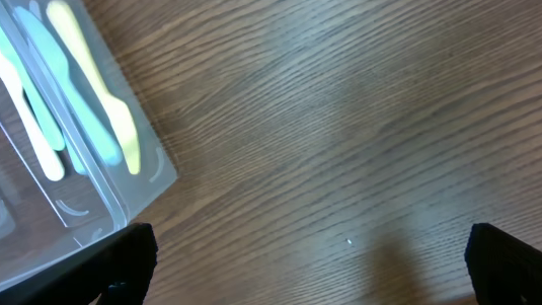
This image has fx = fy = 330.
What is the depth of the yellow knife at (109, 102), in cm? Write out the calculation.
Real size ≈ 16.6 cm
Edges: (55, 0), (140, 161)
Size in pixels = √((140 − 55)² + (161 − 0)²) = 182 px
Depth = focal length × real size ÷ size in pixels = 330 × 16.6 ÷ 182 = 30.1 cm
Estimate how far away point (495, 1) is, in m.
0.25
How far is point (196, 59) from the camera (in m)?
0.30
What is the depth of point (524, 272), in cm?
7.0
